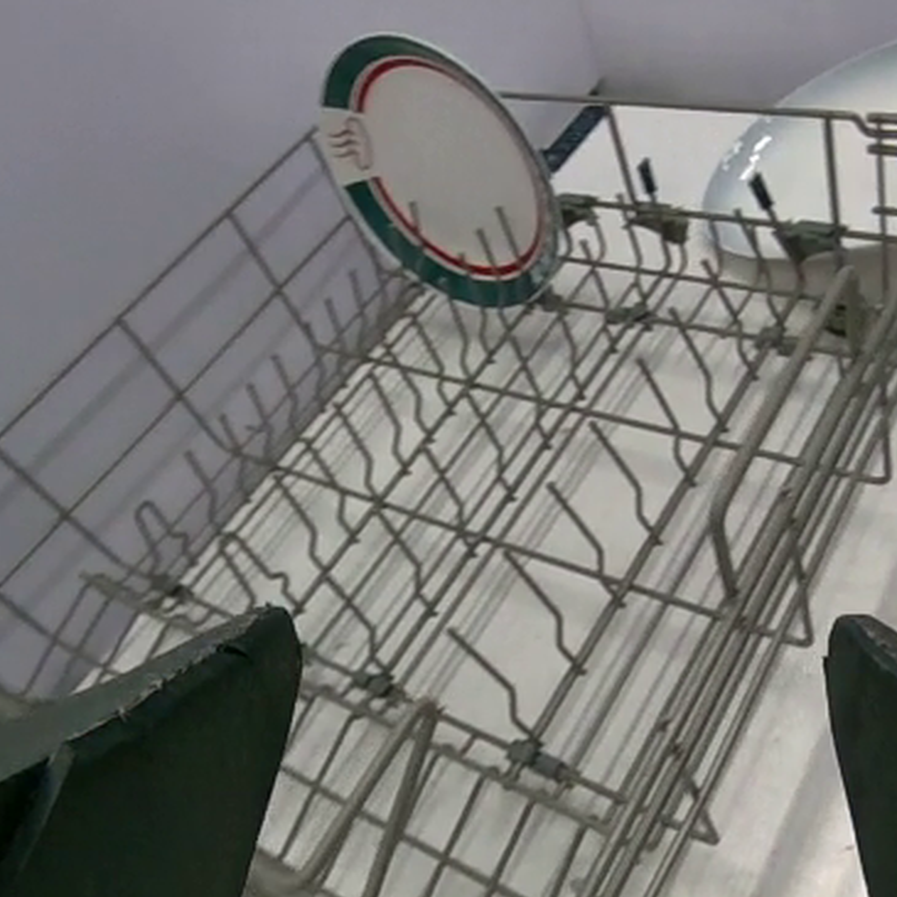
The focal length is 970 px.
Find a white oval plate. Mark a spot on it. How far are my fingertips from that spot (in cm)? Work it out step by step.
Where the fingertips would meet: at (556, 634), depth ≈ 14.9 cm
White oval plate: at (431, 160), depth ≈ 65.7 cm
Forward = object depth - fingertip depth = 65.7 - 14.9 = 50.8 cm
Right of the fingertips ≈ -10.4 cm
Down from the fingertips ≈ -26.6 cm
Total distance = √(forward² + right² + down²) = √(50.8² + (-10.4)² + (-26.6)²) = 58.3 cm
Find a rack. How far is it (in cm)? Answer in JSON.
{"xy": [541, 527], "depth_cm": 61.1}
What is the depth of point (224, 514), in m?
0.701
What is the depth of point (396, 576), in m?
0.615
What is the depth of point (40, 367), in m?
0.580
